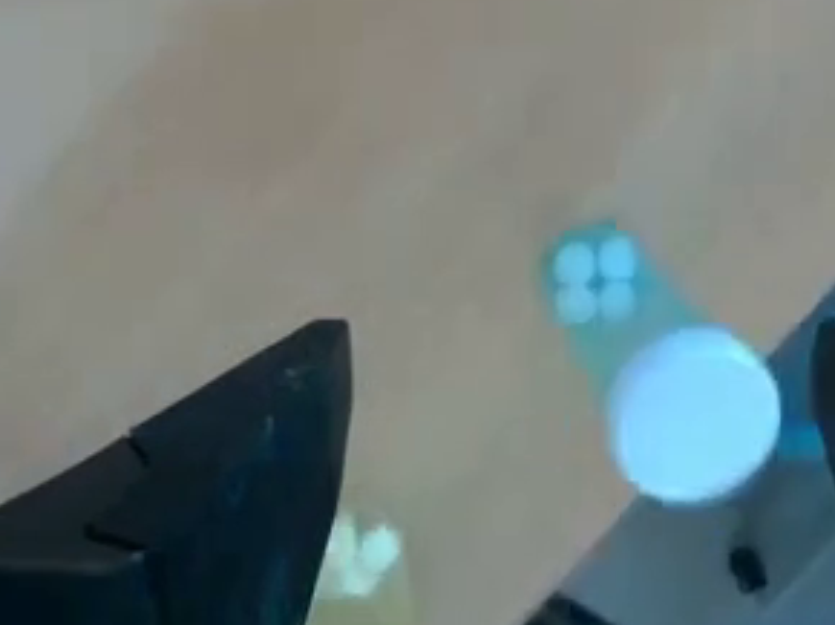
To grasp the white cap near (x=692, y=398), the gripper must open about 27 millimetres.
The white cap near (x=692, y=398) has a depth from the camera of 142 millimetres.
